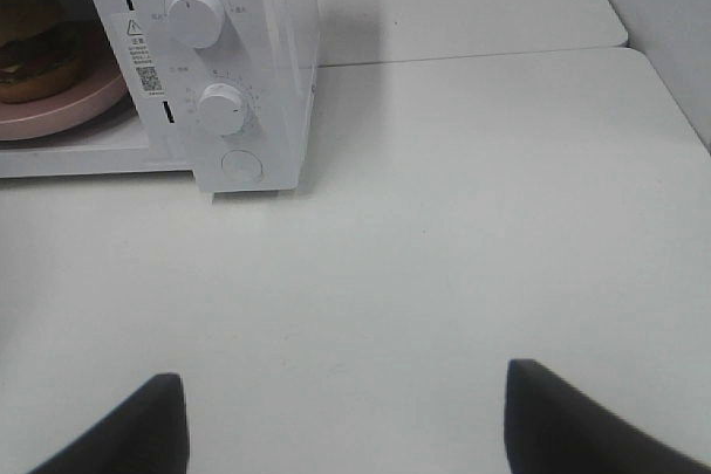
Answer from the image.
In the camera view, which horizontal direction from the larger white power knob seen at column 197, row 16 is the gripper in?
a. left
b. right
b.
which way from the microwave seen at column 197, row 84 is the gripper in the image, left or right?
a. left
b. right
b.
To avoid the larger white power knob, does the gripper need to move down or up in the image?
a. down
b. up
a.
